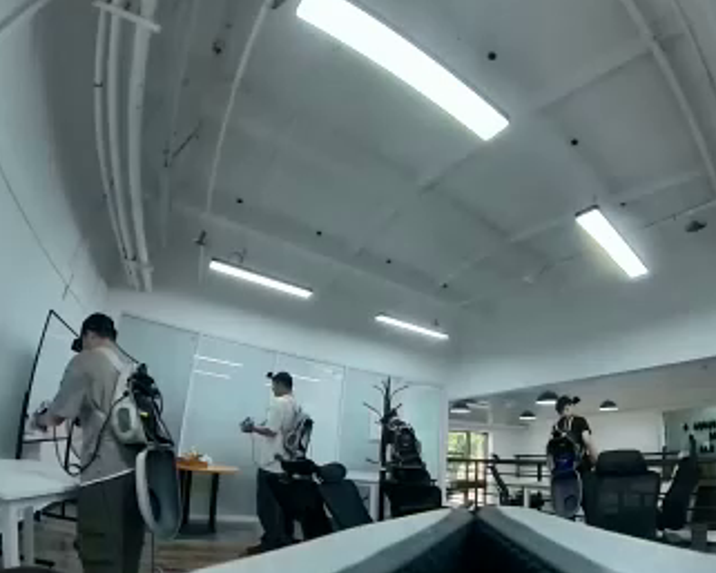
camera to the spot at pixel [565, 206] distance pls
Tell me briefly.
About 10.3 feet.
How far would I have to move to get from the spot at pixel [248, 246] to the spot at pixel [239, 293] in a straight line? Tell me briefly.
It comes to 2.3 feet.
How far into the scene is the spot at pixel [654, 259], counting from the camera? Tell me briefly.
The camera is 10.7 feet from the spot at pixel [654, 259].
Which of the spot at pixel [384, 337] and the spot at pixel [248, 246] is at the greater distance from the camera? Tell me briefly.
The more distant is the spot at pixel [384, 337].
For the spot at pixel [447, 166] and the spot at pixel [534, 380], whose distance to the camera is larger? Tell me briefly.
The farther one is the spot at pixel [534, 380].
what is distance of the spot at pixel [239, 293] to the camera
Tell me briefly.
It's 16.6 feet away.
